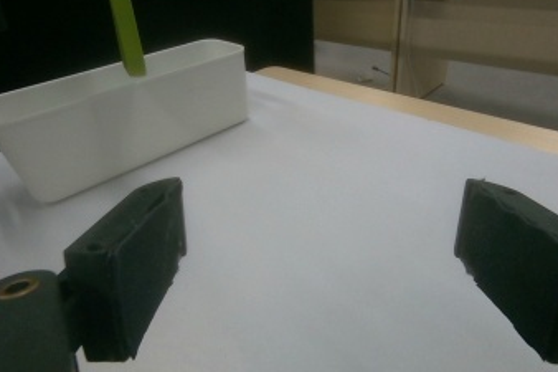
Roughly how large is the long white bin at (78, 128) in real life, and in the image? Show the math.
Real size ≈ 25.4 cm
Edge pixels: (3, 154), (244, 89)
Size in pixels = √((244 − 3)² + (154 − 89)²) = 250 px
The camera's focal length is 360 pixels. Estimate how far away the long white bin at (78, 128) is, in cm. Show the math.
Depth = focal length × real size ÷ size in pixels = 360 × 25.4 ÷ 250 = 36.6 cm
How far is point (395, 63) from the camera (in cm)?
182.9
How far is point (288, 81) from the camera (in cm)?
64.5
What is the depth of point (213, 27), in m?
1.186
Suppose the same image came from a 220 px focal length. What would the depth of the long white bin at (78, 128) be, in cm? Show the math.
Depth = focal length × real size ÷ size in pixels = 220 × 25.4 ÷ 250 = 22.4 cm
